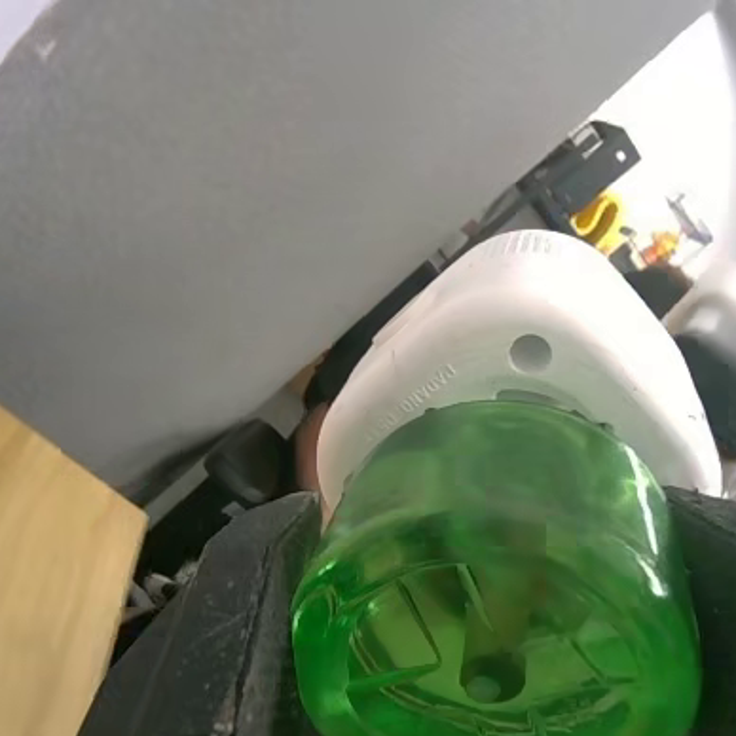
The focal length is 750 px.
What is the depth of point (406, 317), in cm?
11.1
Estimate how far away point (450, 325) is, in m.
0.103
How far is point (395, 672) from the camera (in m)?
0.079
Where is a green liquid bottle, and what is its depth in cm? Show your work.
Position in the image: (497, 640)
Endpoints: (294, 609), (689, 609)
Size in pixels = 689 - 294 = 395 px
Physical size ~ 4.0 cm
Distance = focal length * physical size / size in pixels = 750 * 4.0 / 395 = 7.6 cm
